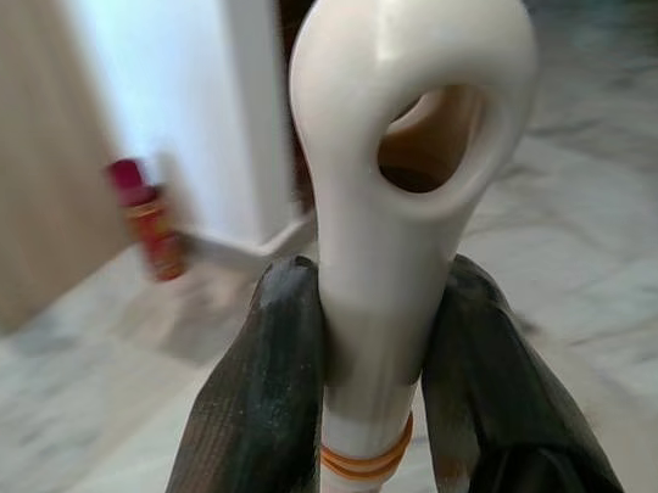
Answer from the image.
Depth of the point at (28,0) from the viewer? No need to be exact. ~97 cm.
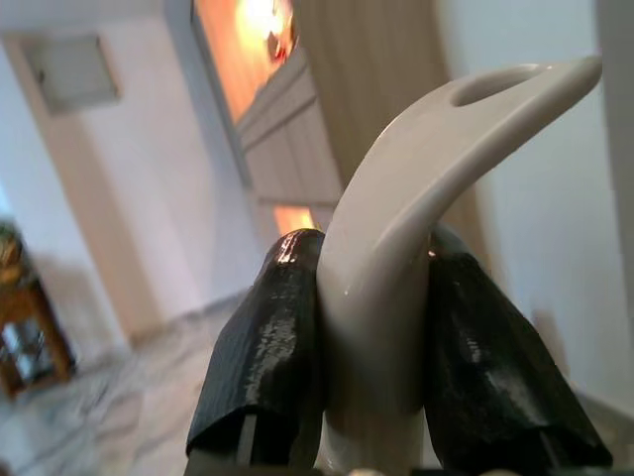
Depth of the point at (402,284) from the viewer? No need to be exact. ~6 cm.
